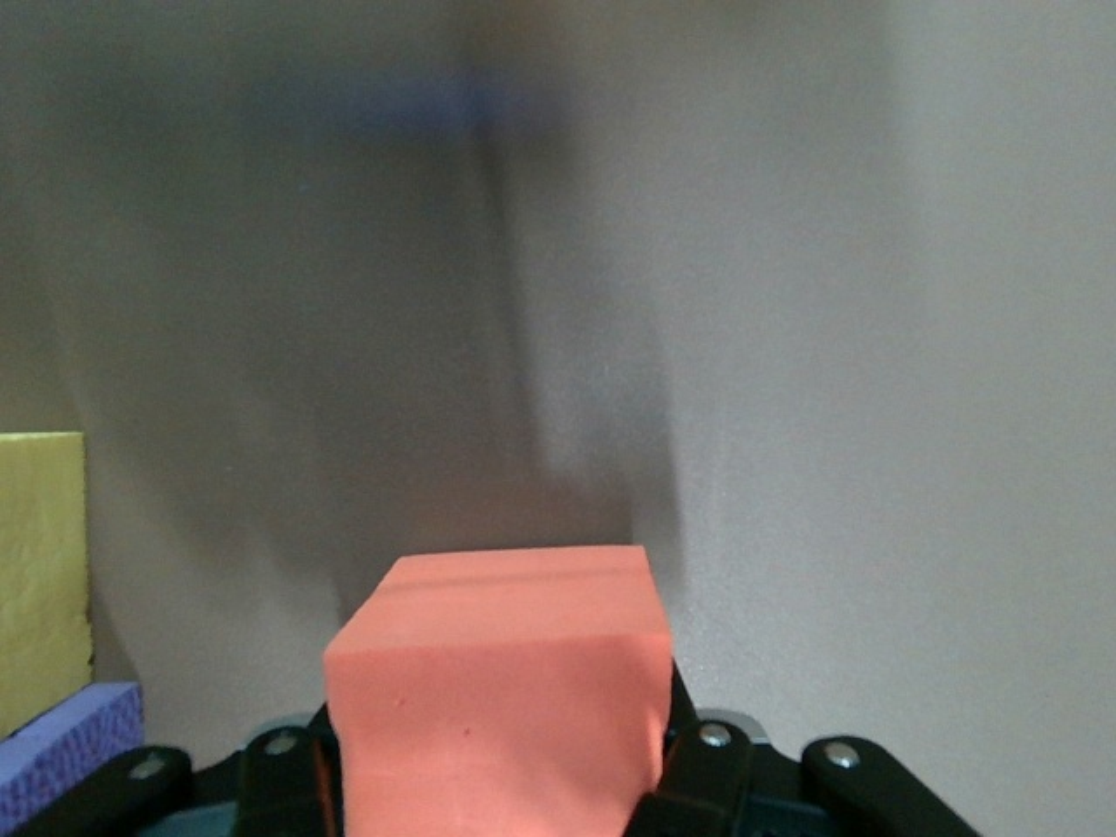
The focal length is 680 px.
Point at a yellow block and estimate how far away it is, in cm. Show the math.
Location: (44, 567)
Edge pixels: (46, 433), (46, 708)
Apparent size = 708 - 433 = 275 px
Physical size ≈ 6.3 cm
Distance from the camera = focal length × physical size / apparent size = 680 × 6.3 / 275 = 15.6 cm
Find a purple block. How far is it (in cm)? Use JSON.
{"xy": [95, 724], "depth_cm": 15.6}
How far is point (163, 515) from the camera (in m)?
0.171
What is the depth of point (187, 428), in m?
0.171
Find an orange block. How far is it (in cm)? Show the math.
Location: (497, 680)
Edge pixels: (326, 691), (668, 691)
Apparent size = 668 - 326 = 342 px
Physical size ≈ 5.8 cm
Distance from the camera = focal length × physical size / apparent size = 680 × 5.8 / 342 = 11.5 cm
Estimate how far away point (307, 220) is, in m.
0.172
